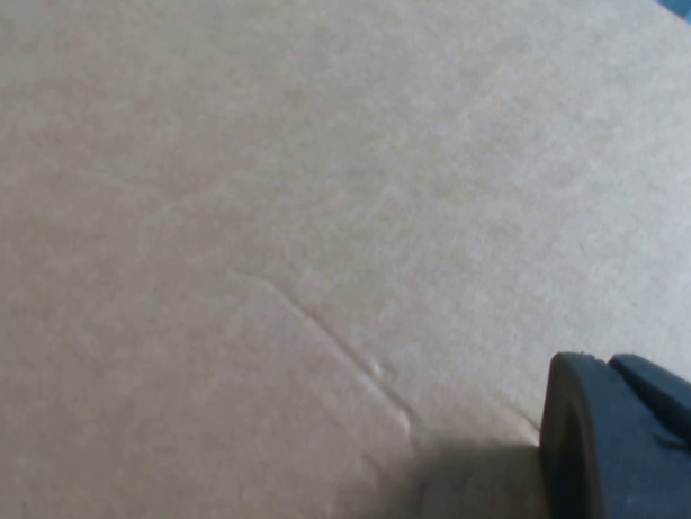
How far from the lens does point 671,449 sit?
0.281ft

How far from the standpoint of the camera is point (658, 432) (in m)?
0.090

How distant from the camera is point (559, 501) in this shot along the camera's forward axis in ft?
0.349

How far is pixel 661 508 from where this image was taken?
0.235 ft

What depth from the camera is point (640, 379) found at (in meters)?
0.101

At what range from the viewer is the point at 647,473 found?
79 mm

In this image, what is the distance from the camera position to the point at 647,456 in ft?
0.273

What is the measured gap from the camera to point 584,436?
8.9cm

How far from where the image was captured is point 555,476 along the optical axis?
10.9cm
